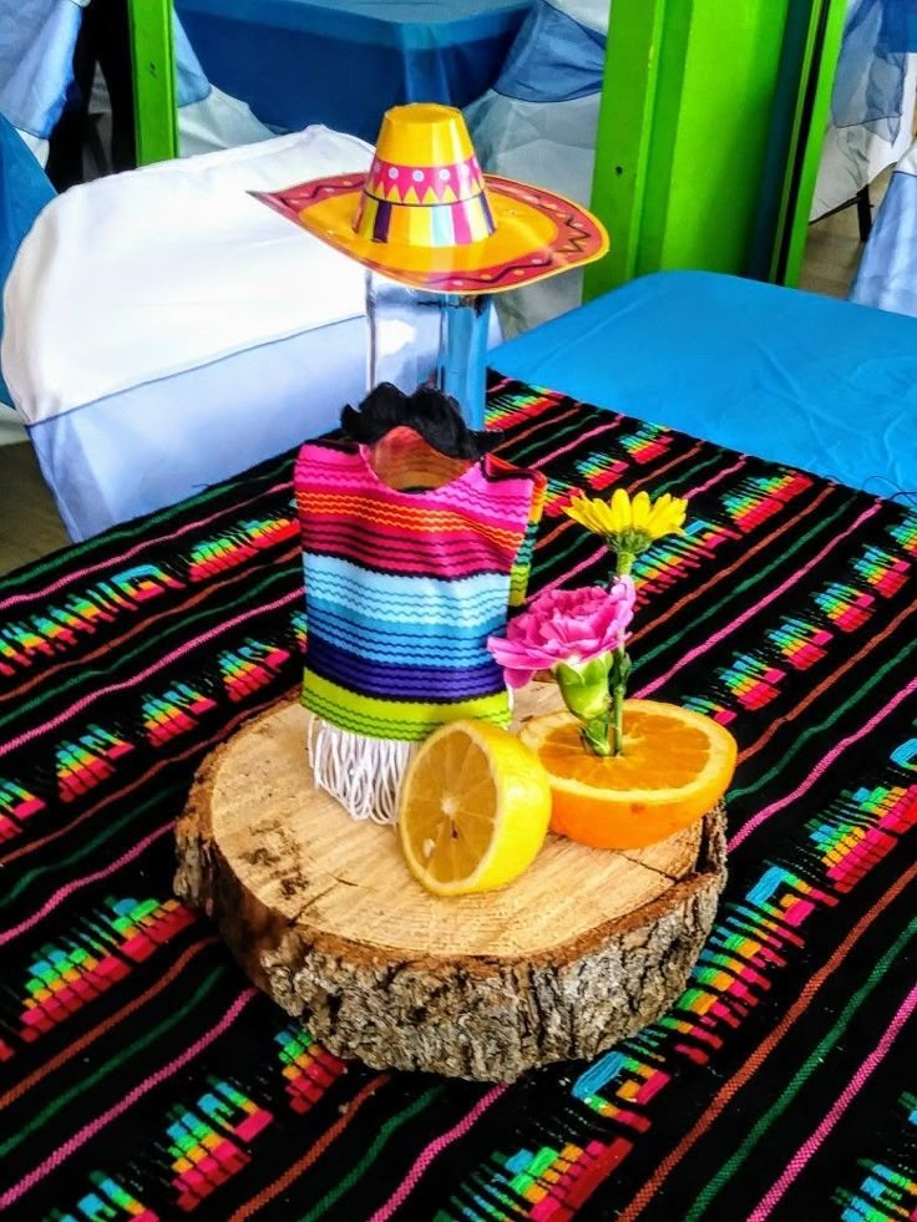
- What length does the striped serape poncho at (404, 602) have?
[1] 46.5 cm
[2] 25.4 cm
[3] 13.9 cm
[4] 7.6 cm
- [3]
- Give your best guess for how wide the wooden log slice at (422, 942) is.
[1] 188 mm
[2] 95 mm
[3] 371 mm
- [1]
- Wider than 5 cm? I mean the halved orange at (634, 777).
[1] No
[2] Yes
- [2]
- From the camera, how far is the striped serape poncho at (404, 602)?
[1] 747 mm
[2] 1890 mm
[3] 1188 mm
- [1]
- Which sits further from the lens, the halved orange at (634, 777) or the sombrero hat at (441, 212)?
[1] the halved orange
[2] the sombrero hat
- [2]
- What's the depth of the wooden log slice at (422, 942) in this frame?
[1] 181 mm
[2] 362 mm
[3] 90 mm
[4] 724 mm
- [4]
